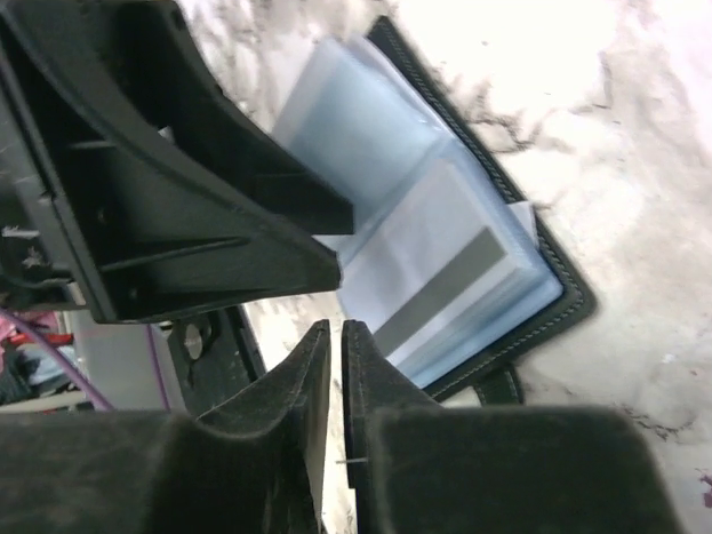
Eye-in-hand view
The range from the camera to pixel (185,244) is 15.3 centimeters.
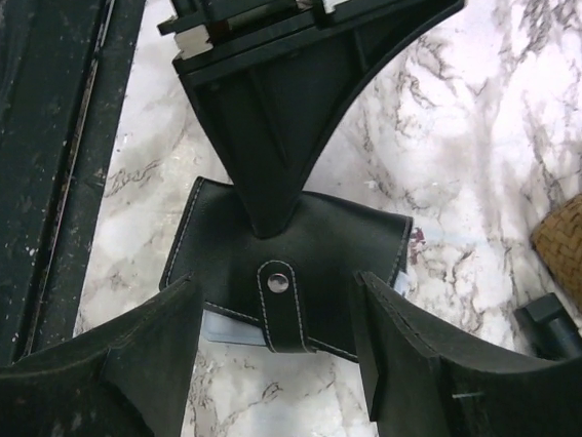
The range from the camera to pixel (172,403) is 11.4 centimeters.
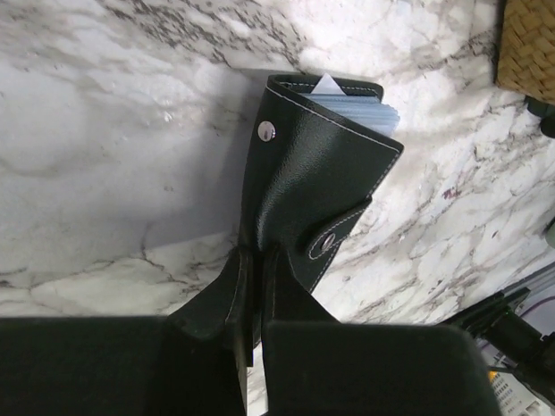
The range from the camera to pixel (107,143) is 11.5 centimeters.
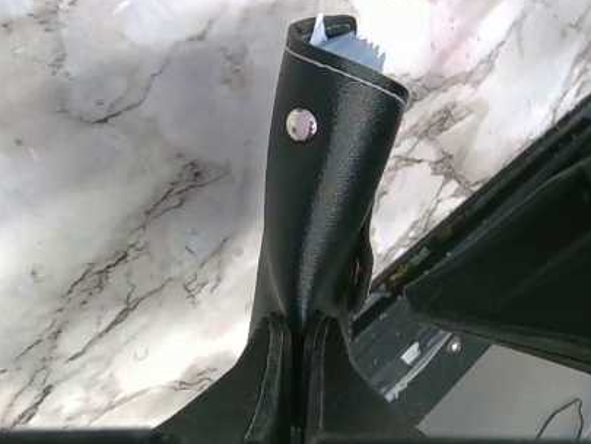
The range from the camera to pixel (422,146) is 30.3 centimeters.
